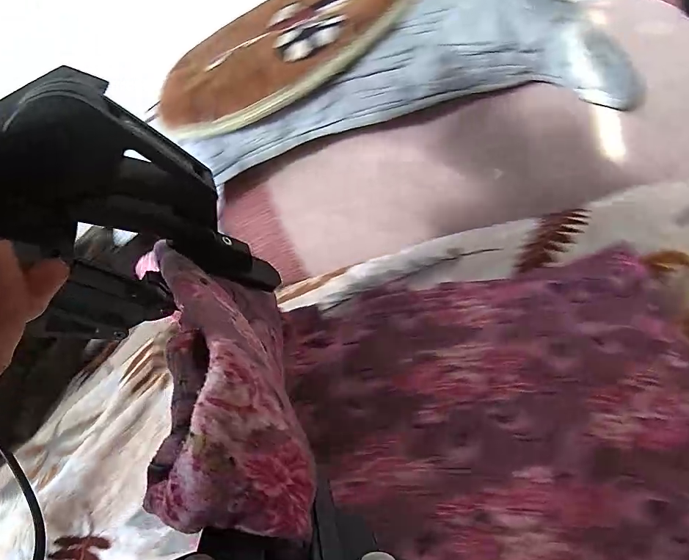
Query: Is there a purple-and-pink floral garment in view?
Result: Yes.
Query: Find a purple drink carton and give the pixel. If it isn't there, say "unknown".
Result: unknown
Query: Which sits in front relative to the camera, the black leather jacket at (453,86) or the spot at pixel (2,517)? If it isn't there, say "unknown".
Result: unknown
Query: Could you estimate how far the spot at pixel (286,517) is from the camera? No need to be exact. Say it as you would aloud.
Result: Eight centimetres.
Query: At what distance from the camera does the spot at pixel (114,395) appear? No need to be exact. Say it as you would aloud.
Result: Forty-three centimetres.
